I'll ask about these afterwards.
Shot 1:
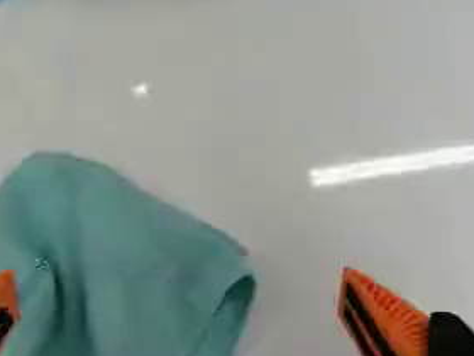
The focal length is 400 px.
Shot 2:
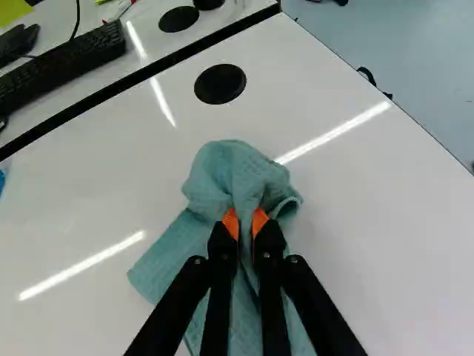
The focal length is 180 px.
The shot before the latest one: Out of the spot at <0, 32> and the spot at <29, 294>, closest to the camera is the spot at <29, 294>.
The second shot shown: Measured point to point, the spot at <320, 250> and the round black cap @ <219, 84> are 0.29m apart.
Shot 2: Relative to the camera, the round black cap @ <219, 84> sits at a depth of 0.30m.
